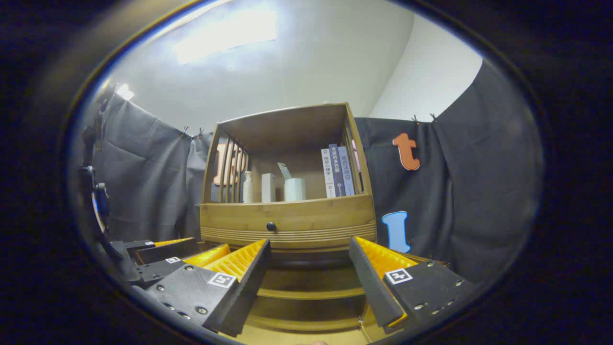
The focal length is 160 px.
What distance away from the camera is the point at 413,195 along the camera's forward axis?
0.803 metres

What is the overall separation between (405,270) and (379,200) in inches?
33.91

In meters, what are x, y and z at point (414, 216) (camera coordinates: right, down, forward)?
(0.661, 0.283, 0.750)

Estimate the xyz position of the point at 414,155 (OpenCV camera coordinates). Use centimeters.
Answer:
(76.1, -16.6, 89.0)

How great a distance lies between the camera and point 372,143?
37.81 inches

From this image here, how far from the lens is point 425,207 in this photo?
2.464ft

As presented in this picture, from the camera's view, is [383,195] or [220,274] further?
[383,195]

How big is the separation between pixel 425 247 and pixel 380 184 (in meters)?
0.572

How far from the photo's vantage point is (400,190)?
83.2 centimetres

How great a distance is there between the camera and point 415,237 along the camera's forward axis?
0.695 meters

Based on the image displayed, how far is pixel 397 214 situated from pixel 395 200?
97mm

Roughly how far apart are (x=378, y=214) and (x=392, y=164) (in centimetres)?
38.5

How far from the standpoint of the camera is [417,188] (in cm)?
81.2

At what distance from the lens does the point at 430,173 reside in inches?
32.35

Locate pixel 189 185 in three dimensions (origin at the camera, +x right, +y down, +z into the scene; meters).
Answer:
(-0.829, 0.076, 0.852)

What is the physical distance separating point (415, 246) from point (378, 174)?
0.583 meters

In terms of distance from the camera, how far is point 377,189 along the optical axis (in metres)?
0.859

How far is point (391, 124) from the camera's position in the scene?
97.0 centimetres

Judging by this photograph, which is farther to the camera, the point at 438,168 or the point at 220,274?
the point at 438,168

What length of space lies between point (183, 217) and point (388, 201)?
1.301 meters
